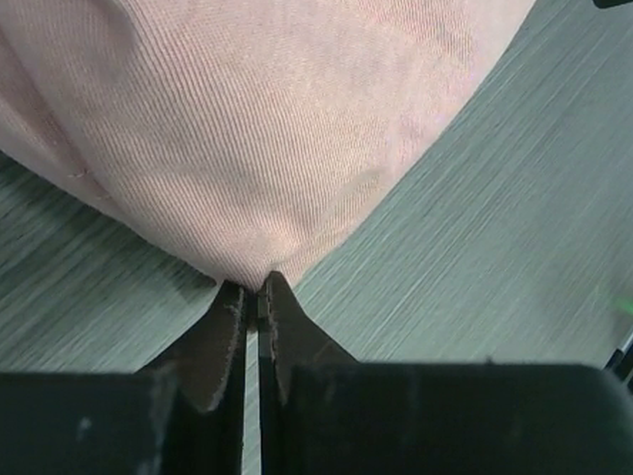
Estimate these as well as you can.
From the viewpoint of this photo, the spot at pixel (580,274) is 38 centimeters away.
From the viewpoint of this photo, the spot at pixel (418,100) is 13 centimeters away.
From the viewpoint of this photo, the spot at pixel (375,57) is 12 centimeters away.
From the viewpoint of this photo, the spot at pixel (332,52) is 11 centimeters away.
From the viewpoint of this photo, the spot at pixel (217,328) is 10 centimeters away.
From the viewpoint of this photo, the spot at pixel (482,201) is 26 centimeters away.
